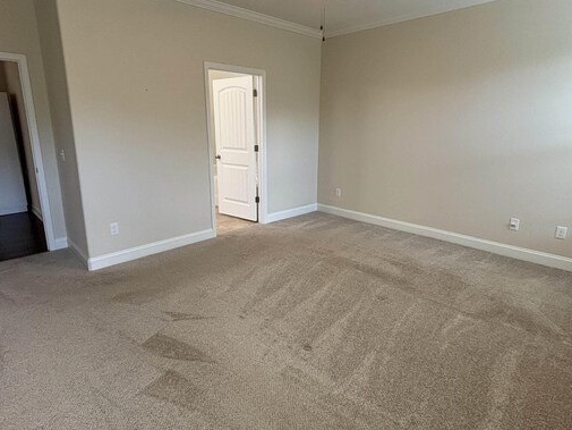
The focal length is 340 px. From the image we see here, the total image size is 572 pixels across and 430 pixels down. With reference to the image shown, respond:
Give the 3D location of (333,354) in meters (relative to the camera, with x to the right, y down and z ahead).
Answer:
(0.30, 0.87, 2.18)

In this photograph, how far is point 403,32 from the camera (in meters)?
4.06

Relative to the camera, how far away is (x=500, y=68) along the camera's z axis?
344 cm

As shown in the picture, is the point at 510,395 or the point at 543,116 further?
the point at 543,116

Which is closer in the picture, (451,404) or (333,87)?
(451,404)

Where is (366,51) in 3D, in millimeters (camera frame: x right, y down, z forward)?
(1072, -2186, 4466)

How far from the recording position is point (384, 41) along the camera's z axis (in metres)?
4.26

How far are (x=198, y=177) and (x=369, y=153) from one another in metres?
2.35

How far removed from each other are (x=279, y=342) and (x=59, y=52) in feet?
10.0

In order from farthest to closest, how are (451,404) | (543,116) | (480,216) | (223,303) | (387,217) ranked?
(387,217), (480,216), (543,116), (223,303), (451,404)

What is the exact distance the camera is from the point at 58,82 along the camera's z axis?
3.12m

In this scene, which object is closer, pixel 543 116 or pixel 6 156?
pixel 543 116

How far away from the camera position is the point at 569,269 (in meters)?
3.38

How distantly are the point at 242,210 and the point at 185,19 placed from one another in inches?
102

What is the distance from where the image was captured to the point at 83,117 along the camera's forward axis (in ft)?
9.89

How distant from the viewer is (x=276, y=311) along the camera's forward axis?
2.65m

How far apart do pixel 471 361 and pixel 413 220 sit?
99.1 inches

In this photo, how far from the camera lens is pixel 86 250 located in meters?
3.33

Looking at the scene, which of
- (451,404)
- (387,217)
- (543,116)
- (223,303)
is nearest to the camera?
(451,404)

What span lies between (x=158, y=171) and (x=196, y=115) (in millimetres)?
773

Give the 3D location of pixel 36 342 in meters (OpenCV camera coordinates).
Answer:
(-1.64, 0.83, 2.26)

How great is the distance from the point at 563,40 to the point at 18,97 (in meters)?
6.52

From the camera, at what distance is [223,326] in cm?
246
